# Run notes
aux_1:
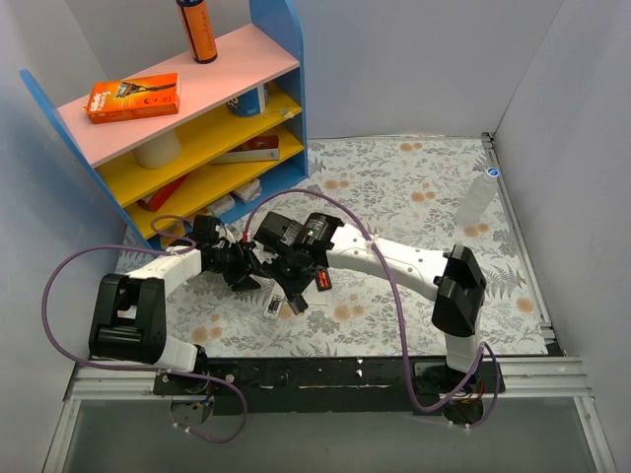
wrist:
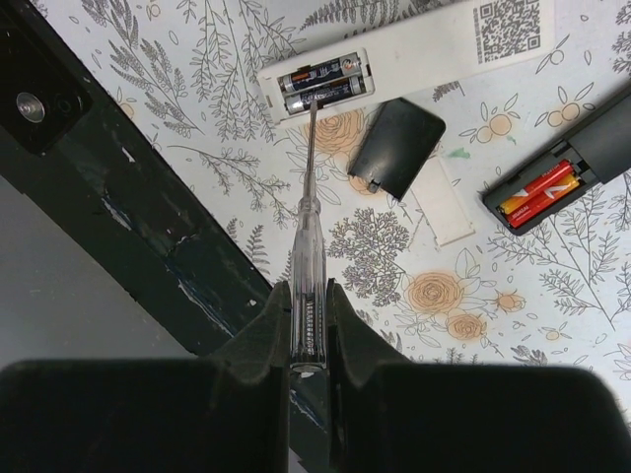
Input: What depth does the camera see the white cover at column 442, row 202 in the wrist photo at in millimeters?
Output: 254 millimetres.
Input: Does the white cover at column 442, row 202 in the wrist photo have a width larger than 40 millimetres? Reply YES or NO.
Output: NO.
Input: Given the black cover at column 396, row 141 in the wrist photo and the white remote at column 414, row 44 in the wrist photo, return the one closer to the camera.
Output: The white remote.
